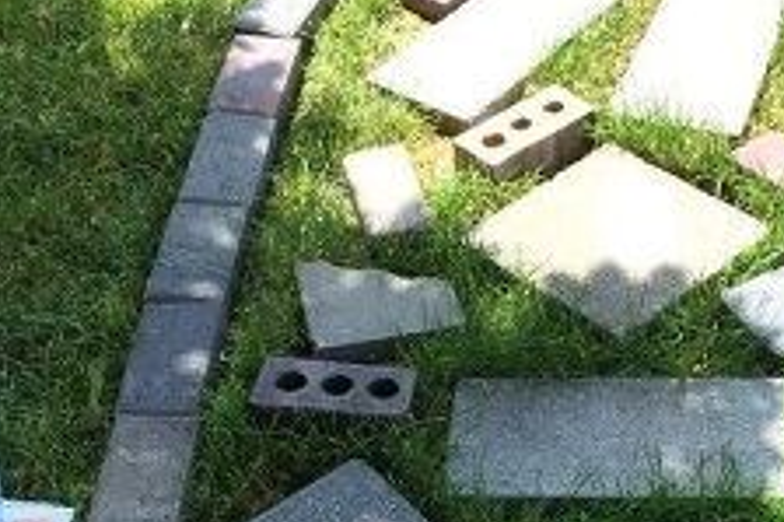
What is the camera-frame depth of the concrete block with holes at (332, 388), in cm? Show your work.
Edge pixels: (254, 380), (414, 395)
Actual size across the line of sight ≈ 31.1 cm
Size in the image = sqrt((414 - 254)^2 + (395 - 380)^2) = 161 px
Focal length ≈ 1880 px
Depth = focal length * actual size / size in the image = 1880 * 31.1 / 161 = 363.2 cm
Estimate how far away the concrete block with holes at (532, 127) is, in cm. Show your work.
Edge pixels: (472, 167), (591, 105)
Actual size across the line of sight ≈ 29.9 cm
Size in the image = sqrt((591 - 472)^2 + (167 - 105)^2) = 134 px
Depth = focal length * actual size / size in the image = 1880 * 29.9 / 134 = 419.5 cm
